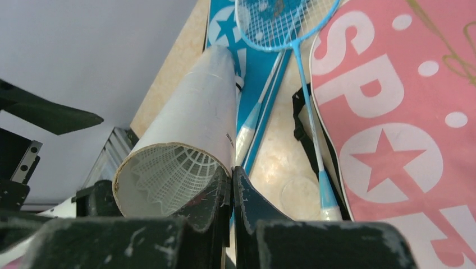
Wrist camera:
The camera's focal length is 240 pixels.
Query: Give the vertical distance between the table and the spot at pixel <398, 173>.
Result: Approximately 27mm.
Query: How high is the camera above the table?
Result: Approximately 354mm.
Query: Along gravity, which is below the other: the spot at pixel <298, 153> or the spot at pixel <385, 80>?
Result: The spot at pixel <298, 153>.
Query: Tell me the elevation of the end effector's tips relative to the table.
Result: Approximately 234mm.
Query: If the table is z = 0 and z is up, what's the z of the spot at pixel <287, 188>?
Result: Approximately 0mm.
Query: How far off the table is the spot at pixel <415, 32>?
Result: Approximately 29mm.
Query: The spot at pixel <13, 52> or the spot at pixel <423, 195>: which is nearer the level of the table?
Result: The spot at pixel <423, 195>.
